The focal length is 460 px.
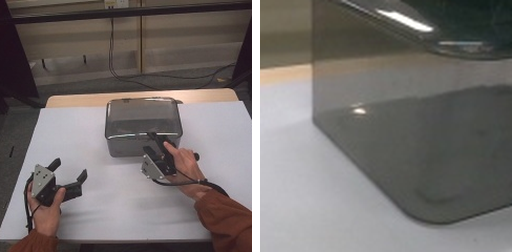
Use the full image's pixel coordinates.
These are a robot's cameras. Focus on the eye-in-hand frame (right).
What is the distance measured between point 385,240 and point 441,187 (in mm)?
40

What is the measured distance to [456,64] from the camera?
212 millimetres

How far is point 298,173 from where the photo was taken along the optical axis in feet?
0.93

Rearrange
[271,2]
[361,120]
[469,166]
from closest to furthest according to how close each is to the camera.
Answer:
[469,166]
[361,120]
[271,2]

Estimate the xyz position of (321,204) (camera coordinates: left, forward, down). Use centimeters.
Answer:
(3.7, 25.6, 4.5)

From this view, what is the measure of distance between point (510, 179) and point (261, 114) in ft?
0.65

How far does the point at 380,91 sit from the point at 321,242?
3.54 inches

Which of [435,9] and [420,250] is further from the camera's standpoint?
[435,9]

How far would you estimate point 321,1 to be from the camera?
0.30 m

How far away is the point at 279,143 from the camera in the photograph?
0.32 metres

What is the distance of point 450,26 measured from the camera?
22.4cm

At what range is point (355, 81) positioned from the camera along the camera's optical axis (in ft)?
0.92

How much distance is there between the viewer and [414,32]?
0.23 meters

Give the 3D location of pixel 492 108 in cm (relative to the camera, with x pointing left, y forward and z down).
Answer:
(-5.0, 22.9, -0.8)

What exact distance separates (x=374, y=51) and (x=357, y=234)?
100 millimetres

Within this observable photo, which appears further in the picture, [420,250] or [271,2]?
[271,2]

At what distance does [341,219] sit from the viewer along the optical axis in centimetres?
24.6

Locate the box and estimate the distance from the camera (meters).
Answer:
(498, 116), 0.233 meters
